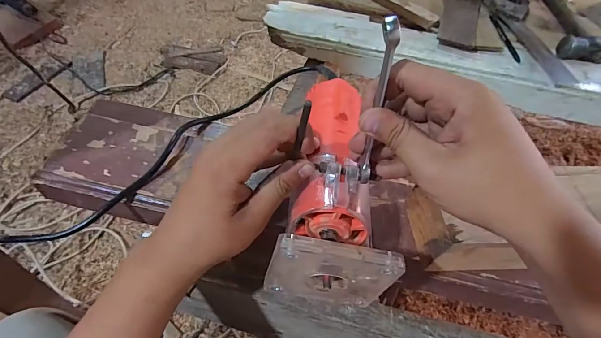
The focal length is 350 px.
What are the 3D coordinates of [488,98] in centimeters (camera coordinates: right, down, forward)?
(11.4, -4.3, 21.3)

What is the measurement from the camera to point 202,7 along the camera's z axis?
157.3 cm

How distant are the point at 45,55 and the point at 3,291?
122.3cm

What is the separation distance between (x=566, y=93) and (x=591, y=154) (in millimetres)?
595

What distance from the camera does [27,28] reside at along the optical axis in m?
1.352

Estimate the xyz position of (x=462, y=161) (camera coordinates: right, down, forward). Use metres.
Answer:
(0.096, -0.005, 0.208)

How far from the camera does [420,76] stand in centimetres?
22.3

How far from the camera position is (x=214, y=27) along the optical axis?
4.962 feet

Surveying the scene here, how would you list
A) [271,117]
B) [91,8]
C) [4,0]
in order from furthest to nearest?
1. [91,8]
2. [4,0]
3. [271,117]

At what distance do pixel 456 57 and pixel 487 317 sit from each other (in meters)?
0.584

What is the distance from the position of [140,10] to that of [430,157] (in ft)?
5.527

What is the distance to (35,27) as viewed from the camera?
1375 millimetres

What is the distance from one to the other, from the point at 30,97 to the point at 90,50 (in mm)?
294

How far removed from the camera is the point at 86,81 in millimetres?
1235

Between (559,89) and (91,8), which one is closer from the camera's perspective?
(559,89)

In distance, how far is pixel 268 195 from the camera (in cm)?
26.5

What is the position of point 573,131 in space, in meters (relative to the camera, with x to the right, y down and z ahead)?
(0.808, -0.112, 1.041)

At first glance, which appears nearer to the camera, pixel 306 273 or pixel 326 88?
pixel 306 273

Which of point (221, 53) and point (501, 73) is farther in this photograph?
point (221, 53)

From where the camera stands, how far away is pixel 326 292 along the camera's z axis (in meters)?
0.283

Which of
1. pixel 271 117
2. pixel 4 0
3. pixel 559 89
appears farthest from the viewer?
pixel 4 0

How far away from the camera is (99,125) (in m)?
0.385

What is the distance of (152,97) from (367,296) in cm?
112.7
